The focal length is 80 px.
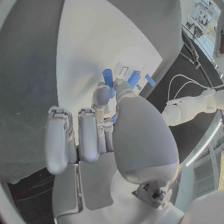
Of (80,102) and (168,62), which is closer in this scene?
(80,102)

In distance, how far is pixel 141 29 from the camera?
4.17 inches

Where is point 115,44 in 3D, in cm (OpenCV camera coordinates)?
(0.4, -8.7, 10.7)

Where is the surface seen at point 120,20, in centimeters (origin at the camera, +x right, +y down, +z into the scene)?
(1.0, -10.4, 7.8)

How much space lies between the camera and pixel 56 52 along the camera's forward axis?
0.220ft

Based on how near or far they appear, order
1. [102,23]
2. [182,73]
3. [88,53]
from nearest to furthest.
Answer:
1. [102,23]
2. [88,53]
3. [182,73]

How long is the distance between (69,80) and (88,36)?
57mm

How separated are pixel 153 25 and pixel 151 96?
0.735 meters

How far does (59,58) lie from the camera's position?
0.072 metres

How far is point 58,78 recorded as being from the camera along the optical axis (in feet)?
0.292

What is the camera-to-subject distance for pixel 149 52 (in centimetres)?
17.9

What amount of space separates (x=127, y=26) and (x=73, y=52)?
0.293 feet

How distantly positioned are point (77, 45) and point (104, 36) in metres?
0.038

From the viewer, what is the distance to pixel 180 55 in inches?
17.50

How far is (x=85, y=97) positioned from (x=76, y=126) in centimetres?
9.4

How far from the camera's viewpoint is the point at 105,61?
0.120 m

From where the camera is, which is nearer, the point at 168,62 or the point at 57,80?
the point at 57,80

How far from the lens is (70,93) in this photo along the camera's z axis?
0.122 meters

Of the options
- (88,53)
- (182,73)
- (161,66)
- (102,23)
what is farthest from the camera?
(182,73)

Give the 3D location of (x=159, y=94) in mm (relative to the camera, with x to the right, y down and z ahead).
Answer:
(494, -144, 695)

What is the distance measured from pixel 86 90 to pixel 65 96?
0.139 ft

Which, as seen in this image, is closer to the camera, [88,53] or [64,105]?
[88,53]

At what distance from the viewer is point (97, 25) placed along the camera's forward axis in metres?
0.070
